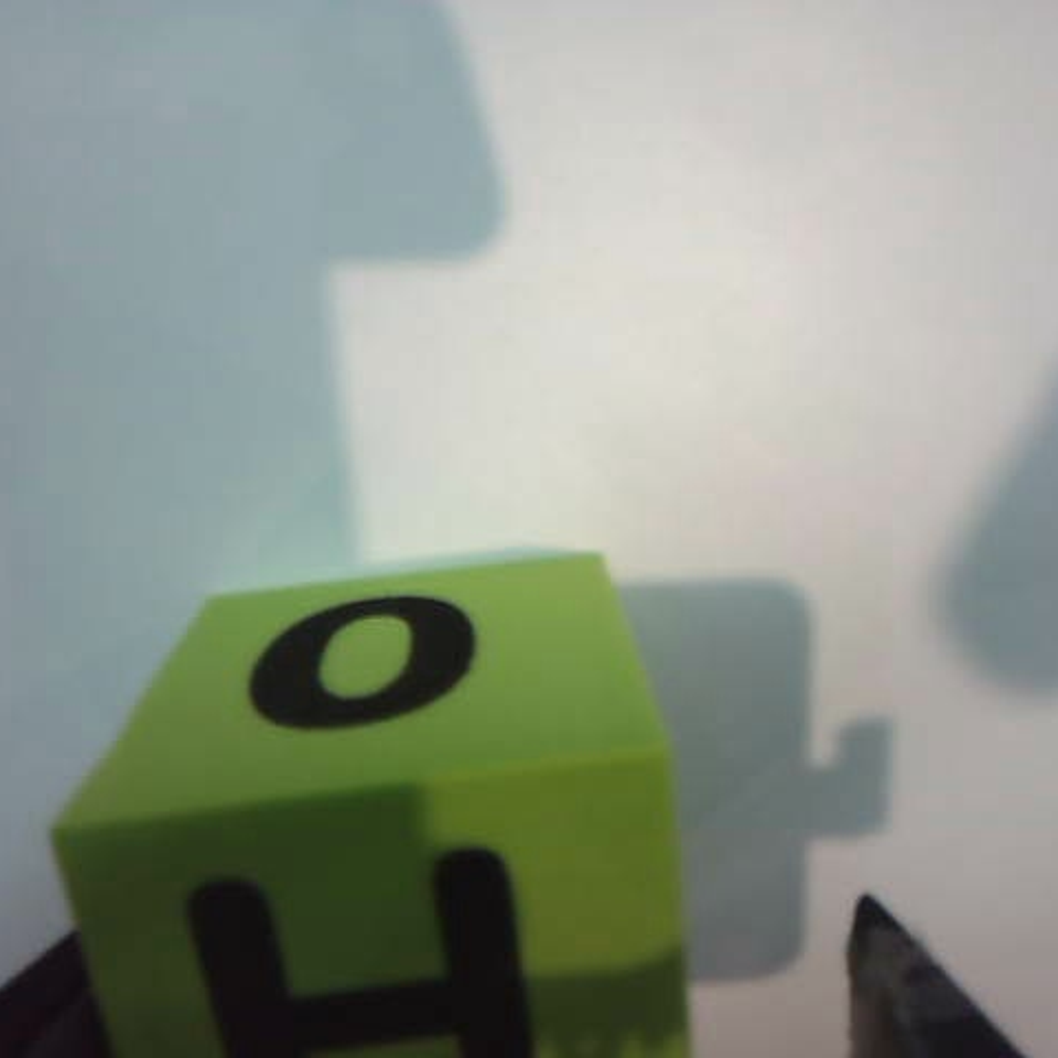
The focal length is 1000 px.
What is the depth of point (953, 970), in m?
0.154
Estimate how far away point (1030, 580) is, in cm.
13.6
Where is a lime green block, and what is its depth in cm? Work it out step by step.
Position in the image: (371, 827)
Edges: (55, 833), (671, 803)
Size in the image = √((671 − 55)² + (833 − 803)²) = 617 px
Real size ≈ 4.9 cm
Distance from the camera = focal length × real size / size in the image = 1000 × 4.9 / 617 = 7.9 cm
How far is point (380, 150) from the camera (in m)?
0.114
